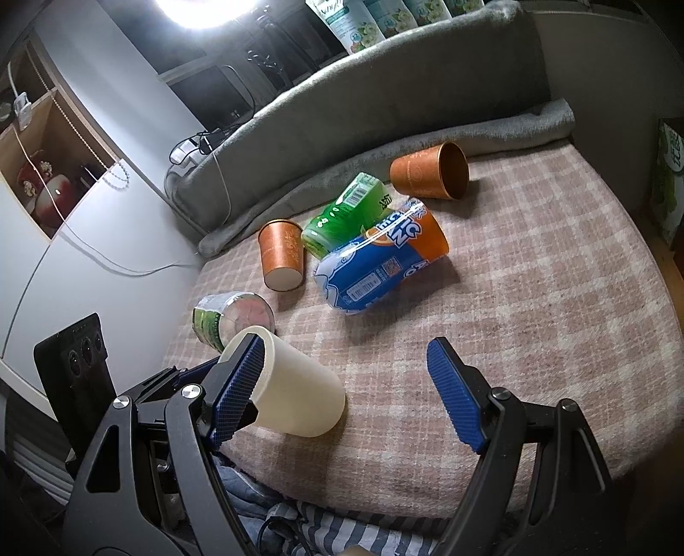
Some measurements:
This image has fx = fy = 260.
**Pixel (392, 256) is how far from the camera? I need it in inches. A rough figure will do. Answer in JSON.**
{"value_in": 9}

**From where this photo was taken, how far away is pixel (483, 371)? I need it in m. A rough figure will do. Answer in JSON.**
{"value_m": 0.17}

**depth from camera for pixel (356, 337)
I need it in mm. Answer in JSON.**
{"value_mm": 254}

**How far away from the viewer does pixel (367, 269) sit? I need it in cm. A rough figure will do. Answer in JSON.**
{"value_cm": 23}

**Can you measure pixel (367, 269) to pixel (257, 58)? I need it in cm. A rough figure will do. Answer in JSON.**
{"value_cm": 45}

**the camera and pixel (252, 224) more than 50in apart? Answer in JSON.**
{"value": false}

